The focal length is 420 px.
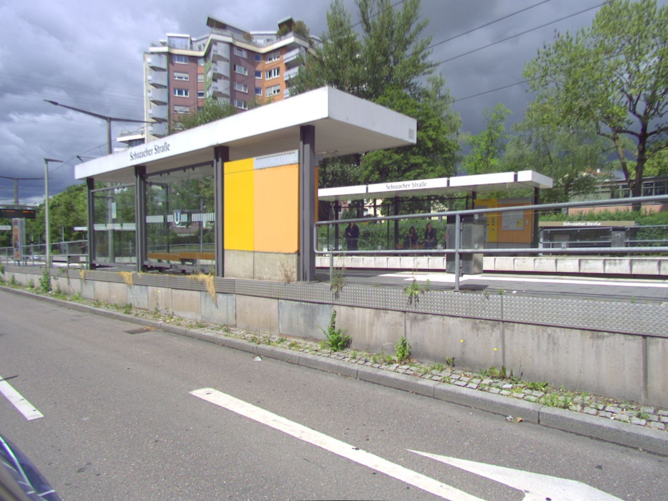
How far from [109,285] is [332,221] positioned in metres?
8.39

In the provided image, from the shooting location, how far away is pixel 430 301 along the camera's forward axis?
482cm

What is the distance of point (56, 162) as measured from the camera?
53.0 ft

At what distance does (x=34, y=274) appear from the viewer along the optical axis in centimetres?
1697

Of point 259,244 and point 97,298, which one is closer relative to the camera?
point 259,244

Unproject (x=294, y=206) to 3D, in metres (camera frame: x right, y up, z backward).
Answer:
(-0.60, 0.66, -6.38)

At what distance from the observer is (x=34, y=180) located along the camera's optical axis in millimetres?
47880

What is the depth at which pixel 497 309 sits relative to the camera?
425cm

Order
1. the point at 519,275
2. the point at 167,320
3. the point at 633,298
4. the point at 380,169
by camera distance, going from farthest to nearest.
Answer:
the point at 380,169
the point at 167,320
the point at 519,275
the point at 633,298

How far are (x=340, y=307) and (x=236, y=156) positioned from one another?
4.71 metres

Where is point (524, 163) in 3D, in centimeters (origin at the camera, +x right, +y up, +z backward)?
(1689, 749, -3655)

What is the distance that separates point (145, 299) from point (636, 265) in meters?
12.3

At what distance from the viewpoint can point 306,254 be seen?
628 cm

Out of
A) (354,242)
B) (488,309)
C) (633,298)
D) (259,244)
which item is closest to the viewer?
(633,298)

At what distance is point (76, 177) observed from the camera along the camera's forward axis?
12873 millimetres

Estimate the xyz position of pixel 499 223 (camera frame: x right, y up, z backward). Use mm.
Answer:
(6018, 956, -15001)

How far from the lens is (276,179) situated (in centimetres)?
666

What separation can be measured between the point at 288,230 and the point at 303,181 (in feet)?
2.59

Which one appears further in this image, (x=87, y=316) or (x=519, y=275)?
(x=87, y=316)

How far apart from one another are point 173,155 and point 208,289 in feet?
9.84

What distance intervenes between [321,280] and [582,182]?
34.8 metres

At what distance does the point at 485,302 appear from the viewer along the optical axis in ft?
14.2
